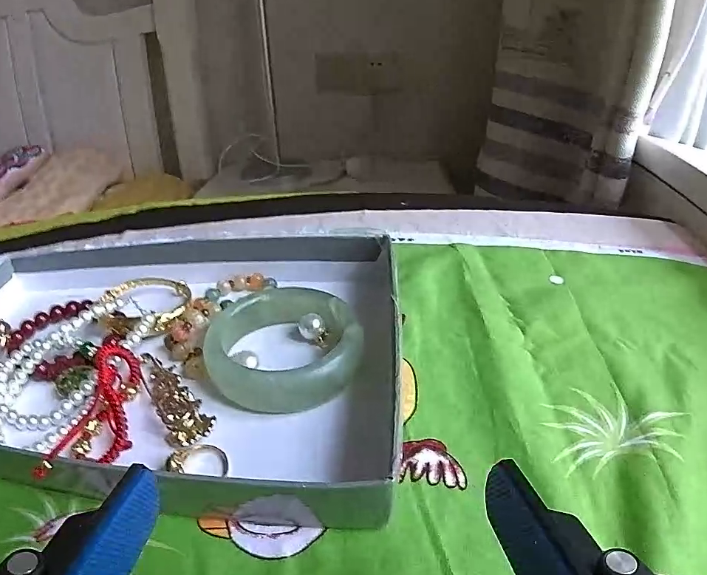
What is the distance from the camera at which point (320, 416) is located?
192 mm

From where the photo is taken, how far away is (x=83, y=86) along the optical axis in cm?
90.8

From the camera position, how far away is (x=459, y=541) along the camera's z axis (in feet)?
0.46

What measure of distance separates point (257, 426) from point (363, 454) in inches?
1.92

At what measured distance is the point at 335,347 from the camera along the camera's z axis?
0.20 m

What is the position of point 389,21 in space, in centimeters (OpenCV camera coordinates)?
(8.7, -58.8, 87.6)

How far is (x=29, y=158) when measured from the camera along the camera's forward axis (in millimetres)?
826

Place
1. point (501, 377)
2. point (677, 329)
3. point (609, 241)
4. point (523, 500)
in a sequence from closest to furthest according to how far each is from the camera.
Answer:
point (523, 500), point (501, 377), point (677, 329), point (609, 241)

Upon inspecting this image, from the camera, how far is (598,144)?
0.48 meters

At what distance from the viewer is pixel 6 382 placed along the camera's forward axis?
0.625 ft

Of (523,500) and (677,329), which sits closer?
(523,500)

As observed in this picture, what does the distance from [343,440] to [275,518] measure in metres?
0.05

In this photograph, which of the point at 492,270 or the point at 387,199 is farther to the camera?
the point at 387,199

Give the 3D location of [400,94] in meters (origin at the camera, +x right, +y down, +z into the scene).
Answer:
(0.110, -0.439, 0.967)

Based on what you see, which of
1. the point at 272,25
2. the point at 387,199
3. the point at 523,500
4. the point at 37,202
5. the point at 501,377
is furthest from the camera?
the point at 272,25

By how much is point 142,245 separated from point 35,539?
0.666 ft

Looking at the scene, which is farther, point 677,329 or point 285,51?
point 285,51

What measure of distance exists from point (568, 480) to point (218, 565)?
0.14 m

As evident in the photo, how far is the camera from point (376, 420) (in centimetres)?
18.7

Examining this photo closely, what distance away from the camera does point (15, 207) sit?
2.402 feet

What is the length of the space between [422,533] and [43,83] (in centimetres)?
127.4

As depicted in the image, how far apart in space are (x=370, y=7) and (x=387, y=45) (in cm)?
9.8

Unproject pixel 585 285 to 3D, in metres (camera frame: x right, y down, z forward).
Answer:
(0.161, -0.006, 0.288)
